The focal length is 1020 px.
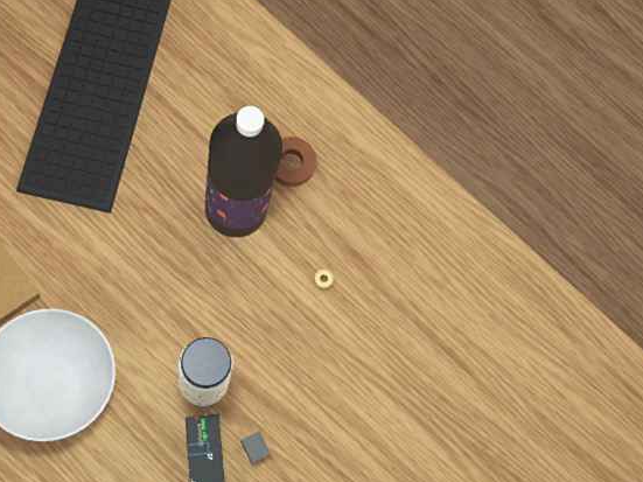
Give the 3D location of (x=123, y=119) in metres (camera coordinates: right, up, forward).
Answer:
(-0.280, 0.172, 1.440)

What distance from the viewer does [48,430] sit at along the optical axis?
1294mm

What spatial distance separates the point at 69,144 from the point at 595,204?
55.66 inches

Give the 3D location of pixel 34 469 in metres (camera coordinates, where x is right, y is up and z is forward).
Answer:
(-0.365, -0.291, 1.303)

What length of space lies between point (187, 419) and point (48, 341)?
21.3cm

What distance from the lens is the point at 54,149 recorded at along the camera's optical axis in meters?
1.413

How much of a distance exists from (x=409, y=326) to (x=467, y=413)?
14.4 centimetres

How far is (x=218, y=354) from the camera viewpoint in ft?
4.025

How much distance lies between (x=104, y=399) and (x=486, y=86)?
1470mm

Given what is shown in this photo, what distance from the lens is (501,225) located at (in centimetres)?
148.8

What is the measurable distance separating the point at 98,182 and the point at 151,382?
0.285m

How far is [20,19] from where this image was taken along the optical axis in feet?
4.865

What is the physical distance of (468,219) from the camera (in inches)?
58.40

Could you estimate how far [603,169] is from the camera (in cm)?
244.2

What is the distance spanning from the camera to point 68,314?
1.316 m

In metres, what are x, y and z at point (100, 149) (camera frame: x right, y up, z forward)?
(-0.308, 0.127, 1.426)

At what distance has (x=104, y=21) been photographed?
1481 mm
